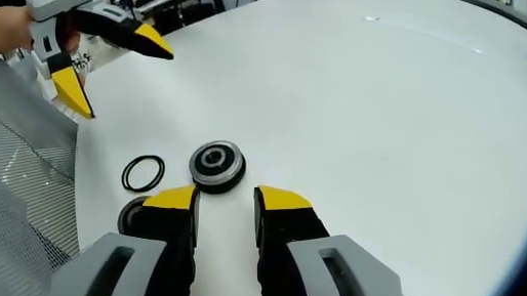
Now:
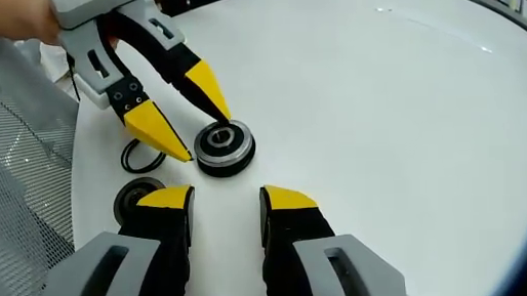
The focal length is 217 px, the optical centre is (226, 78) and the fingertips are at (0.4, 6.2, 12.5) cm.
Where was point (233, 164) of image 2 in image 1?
[225, 182]
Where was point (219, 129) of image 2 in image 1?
[212, 150]
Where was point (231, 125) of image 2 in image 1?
[222, 146]
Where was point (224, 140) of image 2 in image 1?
[216, 160]
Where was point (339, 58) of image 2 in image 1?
[328, 72]
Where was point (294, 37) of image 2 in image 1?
[284, 52]
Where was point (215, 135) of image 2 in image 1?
[208, 156]
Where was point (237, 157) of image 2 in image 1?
[229, 175]
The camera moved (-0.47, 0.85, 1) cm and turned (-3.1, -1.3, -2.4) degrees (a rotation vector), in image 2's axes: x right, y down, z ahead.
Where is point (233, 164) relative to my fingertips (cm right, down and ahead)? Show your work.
Match in image 1: (225, 182)
Lens distortion: small
Without the rotation = (225, 182) rotated by (3.1, 1.3, 2.4) degrees = (226, 168)
Parallax in x = 226 - 233 = -7 px, too small to triangulate
Depth ≈ 13.3 cm
Right of the camera ≈ 0.4 cm
Down from the camera ≈ 5.6 cm
From the fingertips = (right, down, depth) - fingertips = (0.4, 5.6, 13.3) - (0.4, 6.2, 12.5) = (0.0, -0.6, 0.8) cm
If I closed now, would that point be between the fingertips? maybe
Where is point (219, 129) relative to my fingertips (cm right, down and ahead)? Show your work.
Match in image 1: (212, 150)
Lens distortion: small
Without the rotation = (212, 150) rotated by (3.1, 1.3, 2.4) degrees = (214, 137)
Parallax in y = 137 - 129 = 8 px, too small to triangulate
Depth ≈ 15.3 cm
Right of the camera = (x - centre x) × depth / focal length = (219 - 226) × 15.3 / 217 = -0.5 cm
Down from the camera = (y - centre y) × depth / focal length = (129 - 78) × 15.3 / 217 = 3.6 cm
From the fingertips = (right, down, depth) - fingertips = (-0.5, 3.6, 15.3) - (0.4, 6.2, 12.5) = (-0.9, -2.6, 2.8) cm
If I closed now, would that point be between the fingertips? no
